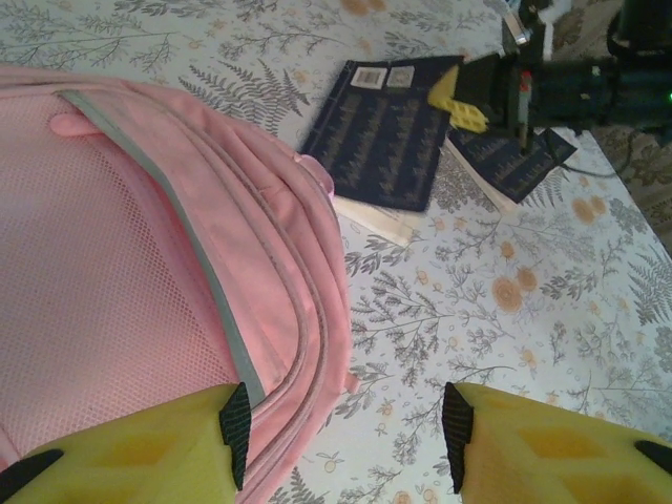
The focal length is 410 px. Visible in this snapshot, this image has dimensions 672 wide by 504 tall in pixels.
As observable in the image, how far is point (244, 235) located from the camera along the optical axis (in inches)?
9.51

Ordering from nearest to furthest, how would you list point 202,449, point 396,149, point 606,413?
point 202,449 → point 396,149 → point 606,413

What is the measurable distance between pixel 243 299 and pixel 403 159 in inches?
8.56

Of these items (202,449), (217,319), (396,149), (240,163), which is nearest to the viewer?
(202,449)

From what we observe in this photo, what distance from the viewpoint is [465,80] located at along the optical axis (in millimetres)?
366

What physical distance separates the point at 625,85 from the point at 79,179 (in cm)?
38.0

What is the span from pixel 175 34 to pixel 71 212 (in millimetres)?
274

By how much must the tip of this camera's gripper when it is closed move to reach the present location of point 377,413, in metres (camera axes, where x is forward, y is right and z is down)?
(0.237, 0.029, 0.096)

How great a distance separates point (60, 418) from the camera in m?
0.17

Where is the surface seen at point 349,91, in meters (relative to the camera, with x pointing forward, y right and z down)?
(0.435, 0.010, -0.172)

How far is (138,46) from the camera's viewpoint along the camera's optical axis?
368 mm

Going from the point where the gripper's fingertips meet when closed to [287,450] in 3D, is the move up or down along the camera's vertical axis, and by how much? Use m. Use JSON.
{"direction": "down", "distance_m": 0.081}

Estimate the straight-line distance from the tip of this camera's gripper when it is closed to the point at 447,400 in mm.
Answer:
23

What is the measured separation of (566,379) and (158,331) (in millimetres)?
410

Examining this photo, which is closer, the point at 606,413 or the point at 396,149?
the point at 396,149

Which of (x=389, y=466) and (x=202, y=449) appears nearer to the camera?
(x=202, y=449)

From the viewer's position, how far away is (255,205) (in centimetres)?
27.1

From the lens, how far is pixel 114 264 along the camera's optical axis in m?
0.20

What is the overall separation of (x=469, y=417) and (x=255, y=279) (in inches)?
6.72

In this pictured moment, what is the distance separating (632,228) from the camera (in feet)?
1.93

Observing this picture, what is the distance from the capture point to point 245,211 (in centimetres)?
25.9

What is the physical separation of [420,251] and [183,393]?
0.907ft

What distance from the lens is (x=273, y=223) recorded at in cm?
27.6

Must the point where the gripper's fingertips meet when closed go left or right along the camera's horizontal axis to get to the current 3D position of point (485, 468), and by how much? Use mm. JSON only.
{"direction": "right", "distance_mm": 23}

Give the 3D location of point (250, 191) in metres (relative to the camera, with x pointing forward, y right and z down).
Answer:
(0.282, -0.061, -0.042)

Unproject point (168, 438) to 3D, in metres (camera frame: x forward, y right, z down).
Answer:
(0.071, -0.030, 0.032)
